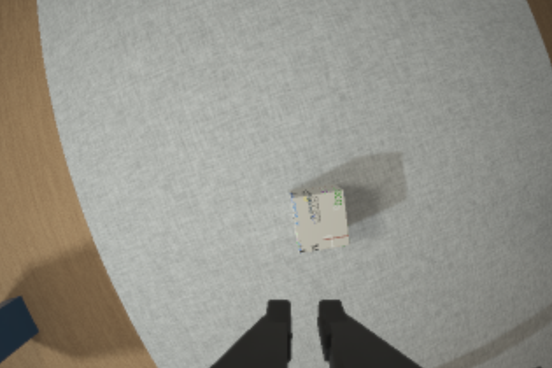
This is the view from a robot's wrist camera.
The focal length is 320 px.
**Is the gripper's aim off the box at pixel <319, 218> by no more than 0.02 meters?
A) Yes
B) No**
B

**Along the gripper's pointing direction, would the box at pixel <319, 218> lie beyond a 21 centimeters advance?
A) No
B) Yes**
B

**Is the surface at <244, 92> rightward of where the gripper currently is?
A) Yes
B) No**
B

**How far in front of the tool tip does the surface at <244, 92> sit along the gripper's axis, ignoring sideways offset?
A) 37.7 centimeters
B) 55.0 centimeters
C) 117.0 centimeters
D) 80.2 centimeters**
A

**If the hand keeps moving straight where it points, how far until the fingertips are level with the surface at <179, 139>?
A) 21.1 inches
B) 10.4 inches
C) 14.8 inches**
C

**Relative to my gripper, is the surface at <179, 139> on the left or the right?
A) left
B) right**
A

